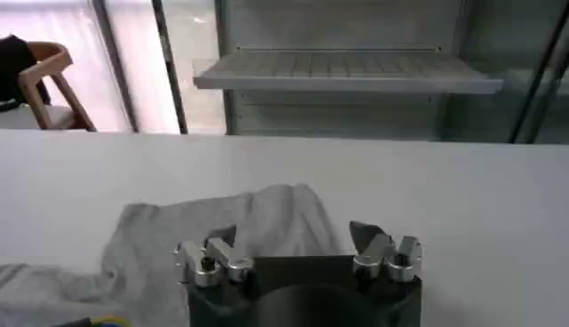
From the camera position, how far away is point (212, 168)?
327 millimetres

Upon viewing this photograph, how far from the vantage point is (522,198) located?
0.896 ft

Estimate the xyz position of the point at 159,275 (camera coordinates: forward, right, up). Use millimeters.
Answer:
(206, -90, -74)

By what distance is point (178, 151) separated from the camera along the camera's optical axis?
0.363 metres

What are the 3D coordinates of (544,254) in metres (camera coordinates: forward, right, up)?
(0.216, 0.190, -0.063)

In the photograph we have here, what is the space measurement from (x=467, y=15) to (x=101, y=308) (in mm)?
1297

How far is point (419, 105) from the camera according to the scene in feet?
3.966

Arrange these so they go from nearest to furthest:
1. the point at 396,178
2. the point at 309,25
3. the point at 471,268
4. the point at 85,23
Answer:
the point at 471,268 < the point at 396,178 < the point at 309,25 < the point at 85,23

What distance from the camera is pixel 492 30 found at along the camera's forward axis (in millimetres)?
898

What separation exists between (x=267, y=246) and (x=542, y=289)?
0.618 feet

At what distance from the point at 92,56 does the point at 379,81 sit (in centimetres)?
157.6

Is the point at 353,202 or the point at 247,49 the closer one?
the point at 353,202

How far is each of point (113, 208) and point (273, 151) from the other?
0.586 feet

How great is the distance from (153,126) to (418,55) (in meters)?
1.449

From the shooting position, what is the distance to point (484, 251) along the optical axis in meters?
0.220

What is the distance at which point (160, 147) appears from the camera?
0.371 m

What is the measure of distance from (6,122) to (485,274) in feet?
5.969

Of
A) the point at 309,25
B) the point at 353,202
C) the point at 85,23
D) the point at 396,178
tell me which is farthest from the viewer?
the point at 85,23

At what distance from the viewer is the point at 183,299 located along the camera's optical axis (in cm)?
19.1

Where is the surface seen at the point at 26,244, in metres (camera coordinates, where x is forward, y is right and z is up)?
(0.233, -0.209, -0.060)

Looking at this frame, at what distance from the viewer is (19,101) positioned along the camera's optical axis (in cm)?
141.8

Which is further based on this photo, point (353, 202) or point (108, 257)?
point (353, 202)

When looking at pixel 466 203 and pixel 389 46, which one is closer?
pixel 466 203
